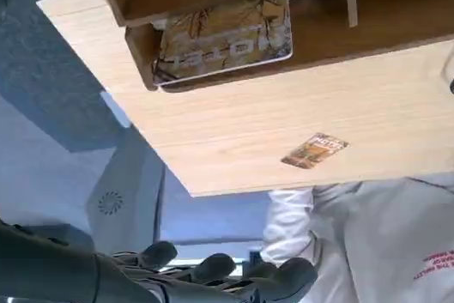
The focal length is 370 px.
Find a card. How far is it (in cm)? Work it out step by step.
Position in the image: (226, 39)
Edges: (158, 51), (289, 22)
Size in pixels = √((289 - 158)² + (51 - 22)²) = 134 px
True size ≈ 5.3 cm
Depth = focal length · true size / size in pixels = 370 · 5.3 / 134 = 14.6 cm
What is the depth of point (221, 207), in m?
2.733
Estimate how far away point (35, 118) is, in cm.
175.5
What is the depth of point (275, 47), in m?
0.131
